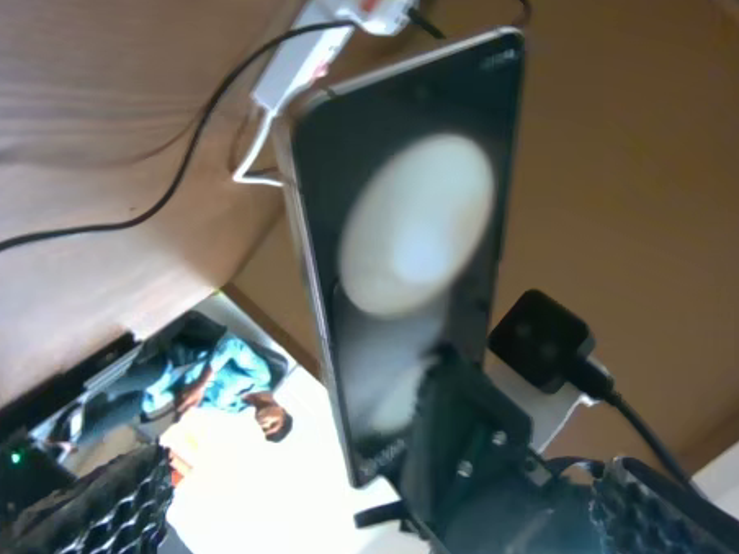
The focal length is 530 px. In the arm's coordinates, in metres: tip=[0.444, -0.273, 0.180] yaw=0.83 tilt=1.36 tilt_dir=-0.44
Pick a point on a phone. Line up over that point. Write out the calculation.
Phone: at (396, 139)
Where the gripper would land: left of the image
Offset right in the image ≈ 0.055 m
Offset up in the image ≈ -0.041 m
Image right, in the arm's axes = (cos(yaw), sin(yaw)) = (cos(0.83), sin(0.83)) = (0.675, 0.738)
Image up, in the arm's axes = (-sin(yaw), cos(yaw)) = (-0.738, 0.675)
Move = offset right × image right + offset up × image up = 0.055 × (0.675, 0.738) + (-0.041) × (-0.738, 0.675) = (0.067, 0.013) m
New position = tip + move = (0.444, -0.273) + (0.067, 0.013) = (0.511, -0.260) m
Distance to move = √(0.067² + 0.013²) = 0.068 m
Lined up to begin with (within 0.02 m)? 0.068 ≥ 0.02, so no
